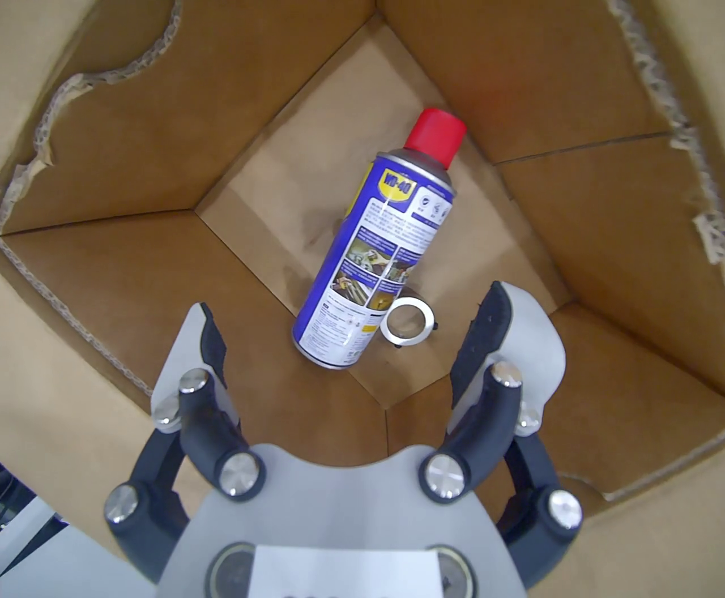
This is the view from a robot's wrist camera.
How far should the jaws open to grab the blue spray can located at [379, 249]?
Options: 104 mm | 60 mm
60 mm
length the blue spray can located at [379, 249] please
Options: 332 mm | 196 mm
196 mm
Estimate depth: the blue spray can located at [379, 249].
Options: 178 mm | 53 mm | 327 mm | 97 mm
178 mm
